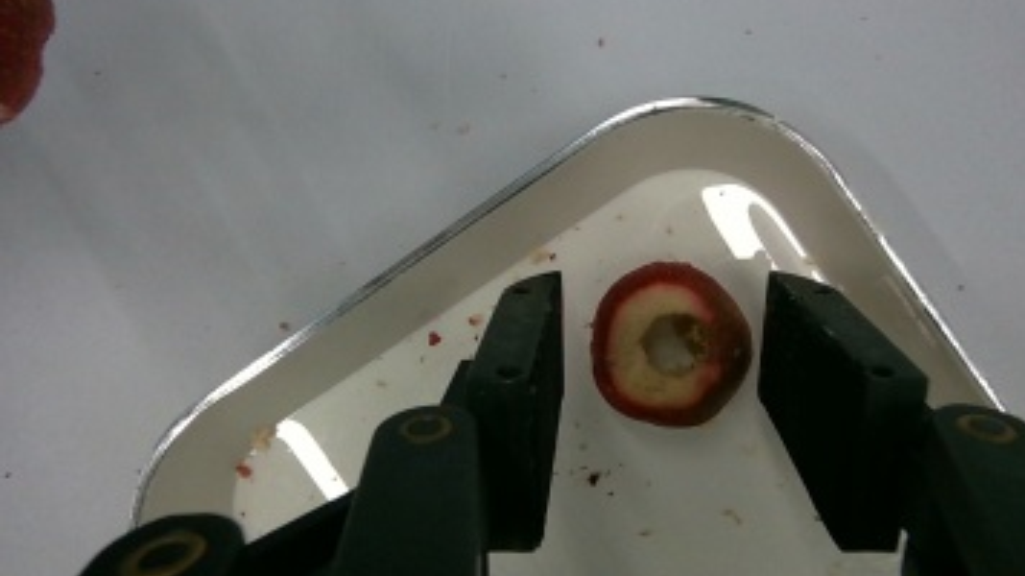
Is the fruit slice at (x=672, y=329) more than 10 mm wide?
(a) No
(b) Yes
Answer:
(b) Yes
Imagine sliding the metal tray at (x=689, y=542) to where the fruit slice at (x=672, y=329) is: how far left/right, up/down and forward/back does it go, by the camera's axes?
(a) left by 5 mm; down by 42 mm; back by 13 mm
(b) left by 5 mm; up by 42 mm; back by 13 mm
Answer:
(b) left by 5 mm; up by 42 mm; back by 13 mm
